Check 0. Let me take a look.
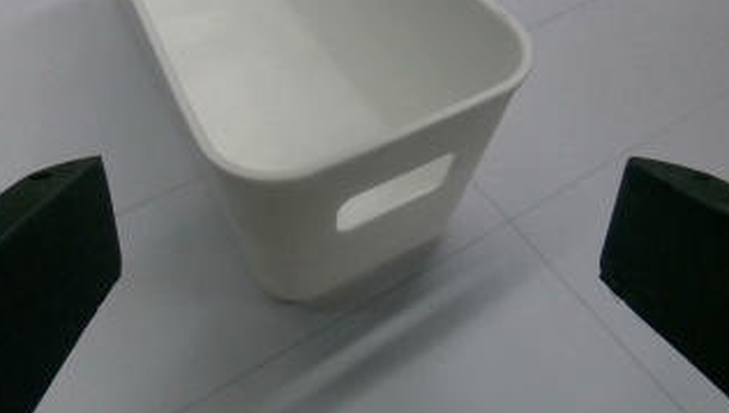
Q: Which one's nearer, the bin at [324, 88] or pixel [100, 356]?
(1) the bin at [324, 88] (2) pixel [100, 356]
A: (2) pixel [100, 356]
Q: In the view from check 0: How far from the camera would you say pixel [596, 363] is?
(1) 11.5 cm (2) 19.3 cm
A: (2) 19.3 cm
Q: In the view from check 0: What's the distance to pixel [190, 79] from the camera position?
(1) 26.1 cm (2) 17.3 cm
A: (1) 26.1 cm
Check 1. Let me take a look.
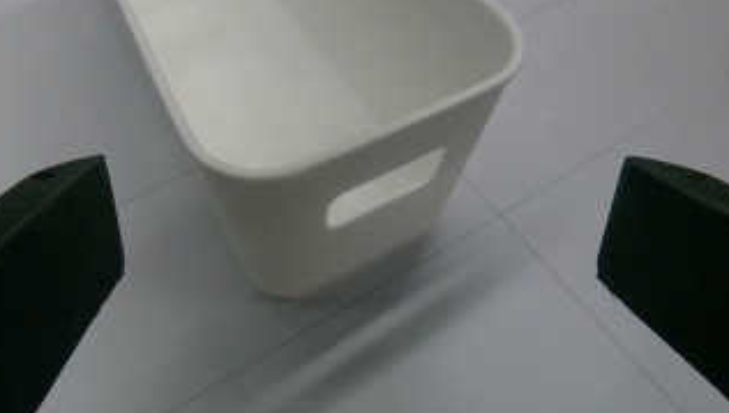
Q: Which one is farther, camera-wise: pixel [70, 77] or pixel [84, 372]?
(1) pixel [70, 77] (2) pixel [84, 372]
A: (1) pixel [70, 77]
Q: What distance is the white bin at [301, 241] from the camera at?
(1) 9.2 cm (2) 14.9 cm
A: (2) 14.9 cm
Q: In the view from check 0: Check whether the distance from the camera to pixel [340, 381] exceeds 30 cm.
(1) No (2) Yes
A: (1) No
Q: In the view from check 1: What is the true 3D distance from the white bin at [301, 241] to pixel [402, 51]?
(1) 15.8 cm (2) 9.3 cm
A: (2) 9.3 cm
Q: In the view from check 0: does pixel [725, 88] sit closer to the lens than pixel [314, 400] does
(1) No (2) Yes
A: (1) No
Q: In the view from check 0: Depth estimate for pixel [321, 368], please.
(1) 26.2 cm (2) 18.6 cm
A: (2) 18.6 cm
